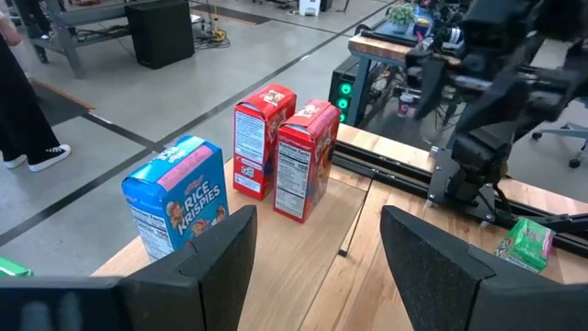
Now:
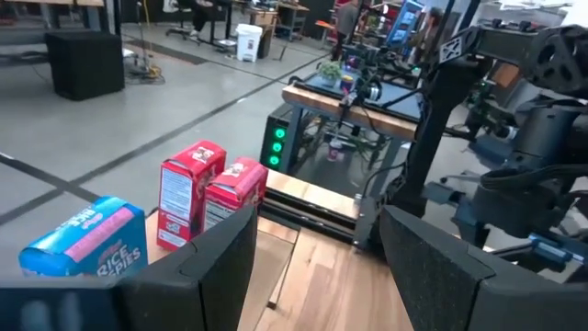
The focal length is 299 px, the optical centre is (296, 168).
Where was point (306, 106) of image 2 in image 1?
[374, 56]
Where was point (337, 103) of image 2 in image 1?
[410, 51]
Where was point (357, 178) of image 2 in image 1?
[430, 135]
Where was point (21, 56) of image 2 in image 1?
[108, 31]
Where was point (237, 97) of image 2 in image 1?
[300, 54]
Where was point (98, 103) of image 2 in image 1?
[173, 69]
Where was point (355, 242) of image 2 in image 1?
[430, 195]
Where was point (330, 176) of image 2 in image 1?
[400, 131]
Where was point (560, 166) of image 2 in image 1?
moved
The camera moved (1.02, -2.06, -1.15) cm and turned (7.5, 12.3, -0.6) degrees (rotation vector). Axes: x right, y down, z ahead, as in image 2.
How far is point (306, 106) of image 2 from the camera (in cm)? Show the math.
In image 1: (374, 56)
Lens distortion: small
Without the rotation = (374, 56) rotated by (-7.5, -12.3, 0.6) degrees = (307, 102)
Shift in y = 102 - 106 = -4 px, too small to triangulate
Estimated depth ~ 169.6 cm
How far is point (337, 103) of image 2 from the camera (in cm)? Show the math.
In image 1: (410, 51)
Lens distortion: small
Without the rotation = (410, 51) rotated by (-7.5, -12.3, 0.6) degrees = (339, 100)
Shift in y = 100 - 103 = -3 px, too small to triangulate
Estimated depth ~ 167.7 cm
